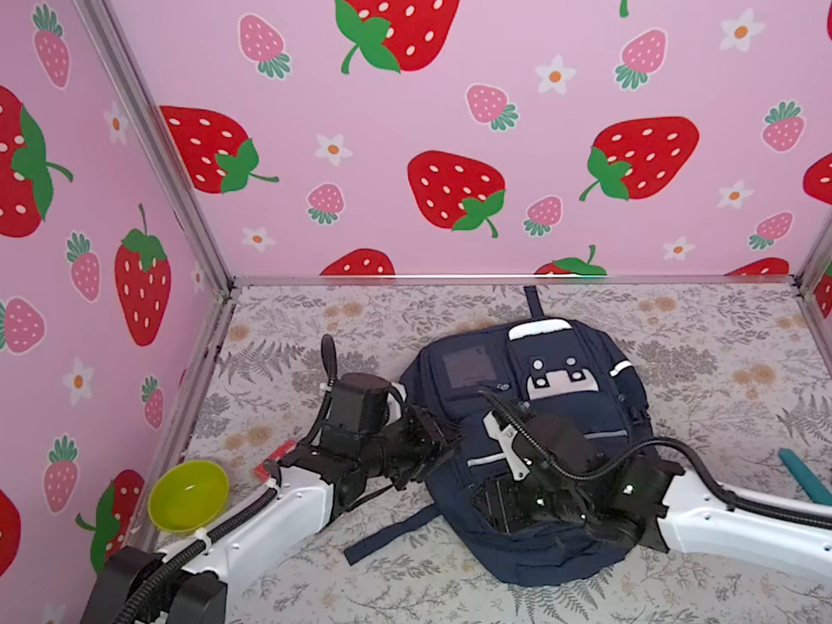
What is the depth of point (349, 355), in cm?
112.3
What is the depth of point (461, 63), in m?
0.946
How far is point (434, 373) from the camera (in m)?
1.018
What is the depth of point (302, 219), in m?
1.168
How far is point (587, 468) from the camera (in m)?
0.615
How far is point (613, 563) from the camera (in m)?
0.873
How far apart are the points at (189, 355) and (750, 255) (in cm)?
112.5
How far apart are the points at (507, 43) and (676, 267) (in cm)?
57.9
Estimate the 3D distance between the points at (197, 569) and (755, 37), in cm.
99.0
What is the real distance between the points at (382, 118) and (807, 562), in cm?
87.1
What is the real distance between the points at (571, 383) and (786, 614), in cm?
43.4
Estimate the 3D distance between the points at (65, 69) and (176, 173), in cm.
24.7
